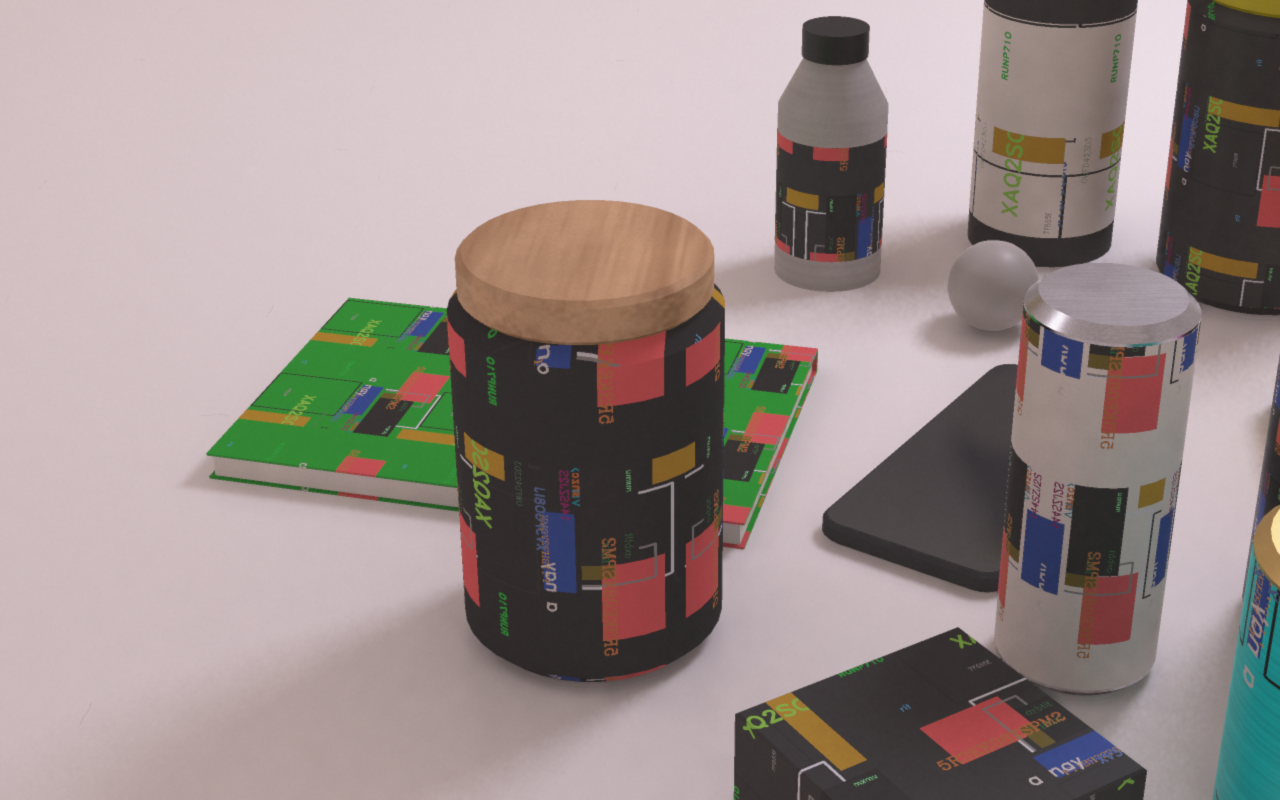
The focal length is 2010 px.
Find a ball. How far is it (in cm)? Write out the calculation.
Position in the image: (991, 284)
Opposite edges: (973, 325), (1007, 243)
Size in the image = sqrt((1007 - 973)**2 + (325 - 243)**2) = 89 px
Real size ~ 3.8 cm
Depth = focal length * real size / size in the image = 2010 * 3.8 / 89 = 85.8 cm
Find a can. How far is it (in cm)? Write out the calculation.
Position in the image: (1094, 474)
Opposite edges: (1073, 694), (1116, 264)
Size in the image = sqrt((1116 - 1073)**2 + (694 - 264)**2) = 432 px
Real size ~ 13.9 cm
Depth = focal length * real size / size in the image = 2010 * 13.9 / 432 = 64.7 cm
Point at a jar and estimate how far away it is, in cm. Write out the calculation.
Position in the image: (589, 436)
Opposite edges: (585, 200), (585, 681)
Size in the image = 681 - 200 = 481 px
Real size ~ 15.7 cm
Depth = focal length * real size / size in the image = 2010 * 15.7 / 481 = 65.6 cm
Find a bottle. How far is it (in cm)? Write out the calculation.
Position in the image: (831, 162)
Opposite edges: (825, 291), (837, 16)
Size in the image = sqrt((837 - 825)**2 + (291 - 16)**2) = 275 px
Real size ~ 12.5 cm
Depth = focal length * real size / size in the image = 2010 * 12.5 / 275 = 91.4 cm
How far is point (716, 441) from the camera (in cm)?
64.7
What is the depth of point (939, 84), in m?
1.178
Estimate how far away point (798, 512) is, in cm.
75.8
